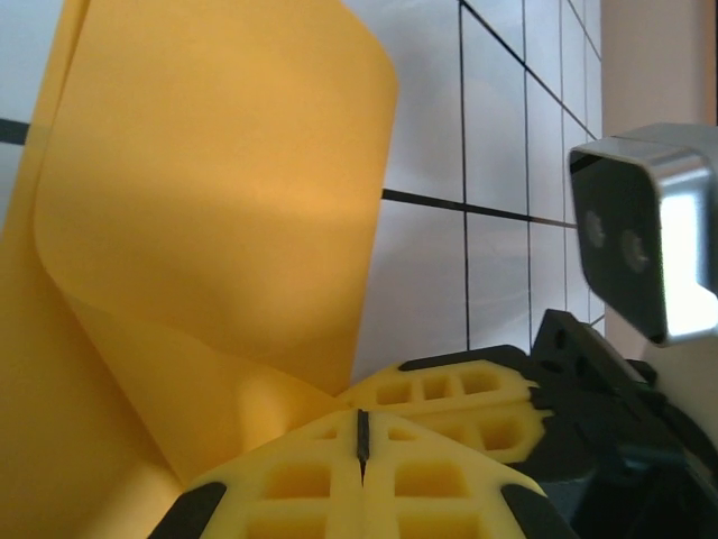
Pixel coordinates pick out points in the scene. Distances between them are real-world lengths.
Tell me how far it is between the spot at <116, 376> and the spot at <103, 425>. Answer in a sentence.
The straight-line distance between the spot at <116, 376> and the spot at <103, 425> is 0.009 m.

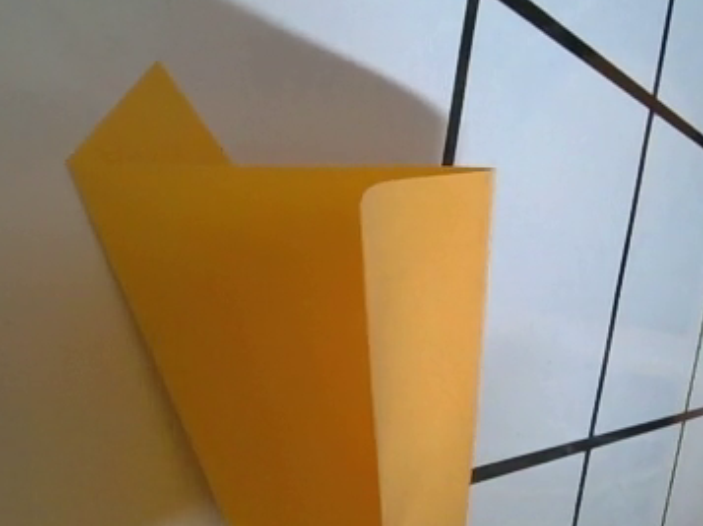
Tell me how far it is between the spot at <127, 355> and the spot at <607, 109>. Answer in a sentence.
The straight-line distance between the spot at <127, 355> and the spot at <607, 109> is 0.148 m.

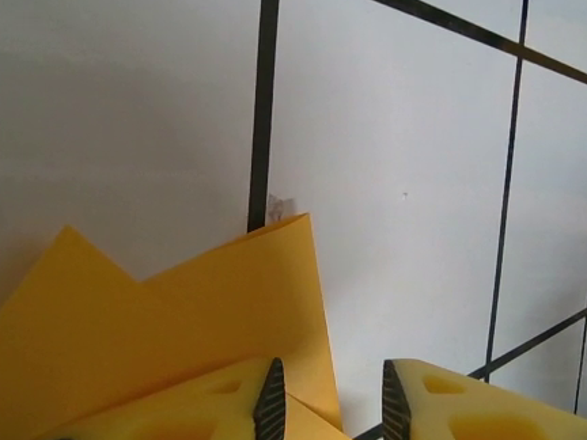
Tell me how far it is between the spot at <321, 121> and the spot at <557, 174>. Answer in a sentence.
The straight-line distance between the spot at <321, 121> and the spot at <557, 174> is 0.128 m.

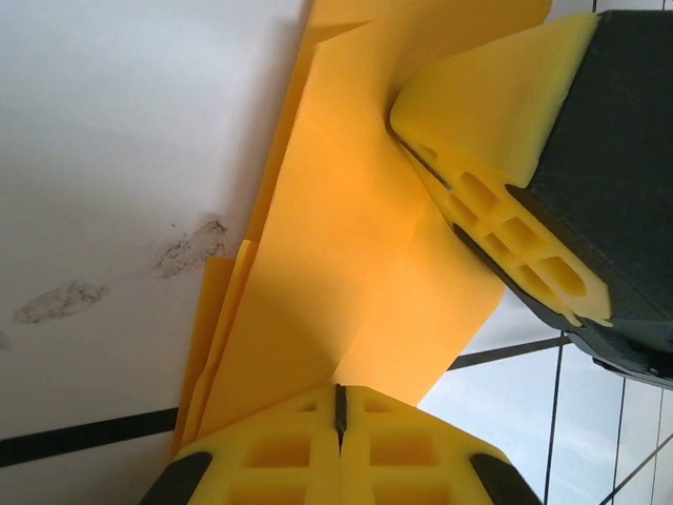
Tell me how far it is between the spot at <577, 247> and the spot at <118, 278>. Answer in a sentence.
The straight-line distance between the spot at <577, 247> and the spot at <118, 278> is 0.076 m.

